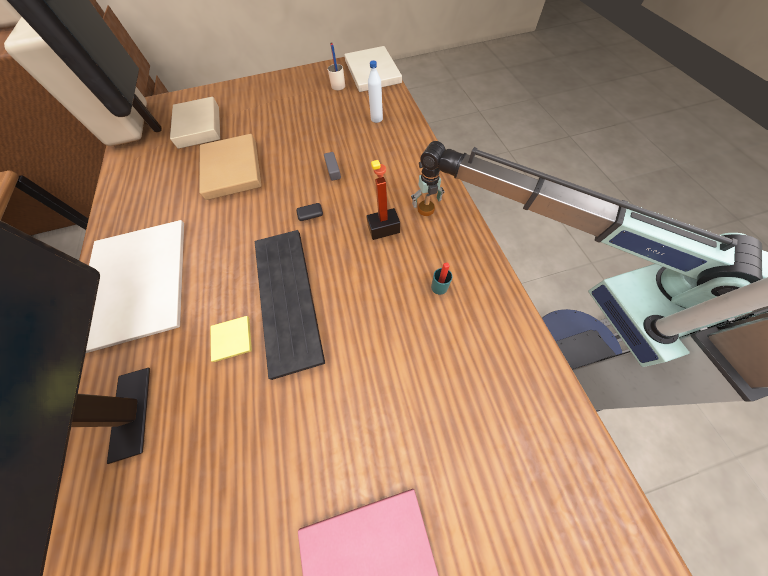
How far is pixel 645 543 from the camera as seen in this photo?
68.7 cm

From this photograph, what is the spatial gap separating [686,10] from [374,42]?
354.6 centimetres

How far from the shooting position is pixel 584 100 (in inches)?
105.68

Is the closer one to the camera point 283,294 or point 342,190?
point 283,294

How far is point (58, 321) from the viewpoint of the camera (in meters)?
0.69

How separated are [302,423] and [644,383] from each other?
1170 millimetres

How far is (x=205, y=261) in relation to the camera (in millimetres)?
1113

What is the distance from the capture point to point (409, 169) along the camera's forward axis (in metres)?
1.29

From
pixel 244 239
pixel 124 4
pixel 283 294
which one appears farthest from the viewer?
pixel 124 4

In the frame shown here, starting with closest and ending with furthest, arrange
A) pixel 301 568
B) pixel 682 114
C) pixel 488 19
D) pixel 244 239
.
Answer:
pixel 301 568 → pixel 244 239 → pixel 682 114 → pixel 488 19

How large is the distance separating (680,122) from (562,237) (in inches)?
72.84

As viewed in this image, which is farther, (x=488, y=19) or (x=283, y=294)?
(x=488, y=19)

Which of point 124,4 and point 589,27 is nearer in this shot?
point 124,4

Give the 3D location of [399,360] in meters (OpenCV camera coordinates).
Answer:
(0.051, 0.239, 0.908)

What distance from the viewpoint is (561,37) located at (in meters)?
3.21

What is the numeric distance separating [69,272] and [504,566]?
1.36m

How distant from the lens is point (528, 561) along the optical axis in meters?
0.68

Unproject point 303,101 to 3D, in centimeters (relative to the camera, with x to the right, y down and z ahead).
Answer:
(-45.8, -106.1, 156.5)

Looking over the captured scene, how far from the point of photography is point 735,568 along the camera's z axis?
3.974ft

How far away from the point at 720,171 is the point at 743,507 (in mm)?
2400

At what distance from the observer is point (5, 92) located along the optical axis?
4.852 ft

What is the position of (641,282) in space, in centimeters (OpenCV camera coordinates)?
(83.4, -1.8, 89.1)

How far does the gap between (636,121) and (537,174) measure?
2.79 metres
